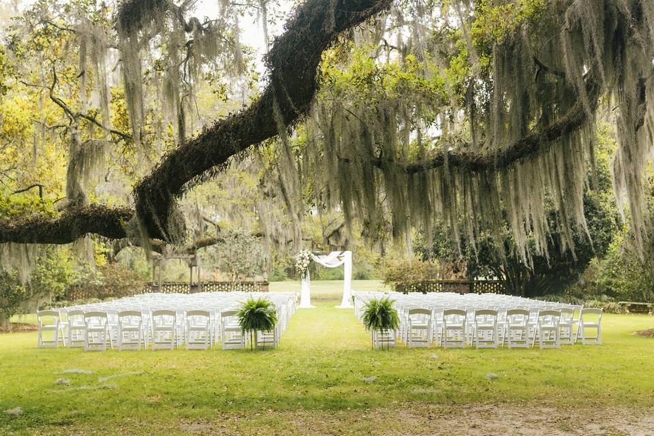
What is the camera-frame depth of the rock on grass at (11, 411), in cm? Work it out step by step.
Edges: (3, 413), (22, 409)
Real size across the line of sight ~ 19.7 cm
Apparent size = sqrt((22 - 3)**2 + (413 - 409)**2) = 19 px
Focal length ~ 610 px
Depth = focal length * real size / apparent size = 610 * 19.7 / 19 = 632.5 cm
